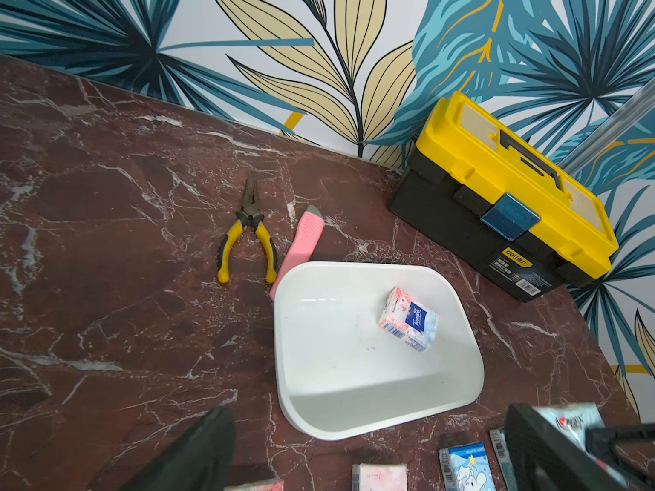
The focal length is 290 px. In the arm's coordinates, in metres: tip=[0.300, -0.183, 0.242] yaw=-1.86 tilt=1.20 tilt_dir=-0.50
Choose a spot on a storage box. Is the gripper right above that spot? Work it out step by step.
Storage box: at (485, 196)
Spot straight below the gripper: (248, 469)
Offset right in the image ≈ 0.238 m
Offset up in the image ≈ 0.312 m
Image right, in the arm's axes = (cos(yaw), sin(yaw)) = (cos(-1.86), sin(-1.86)) = (-0.285, -0.958)
Image up, in the arm's axes = (-sin(yaw), cos(yaw)) = (0.958, -0.285)
Move = offset right × image right + offset up × image up = 0.238 × (-0.285, -0.958) + 0.312 × (0.958, -0.285) = (0.231, -0.317) m
Goal = tip + move = (0.300, -0.183) + (0.231, -0.317) = (0.531, -0.500) m
Length of the move = √(0.231² + (-0.317)²) = 0.392 m
Lined up (within 0.02 m)? 0.392 ≥ 0.02, so no
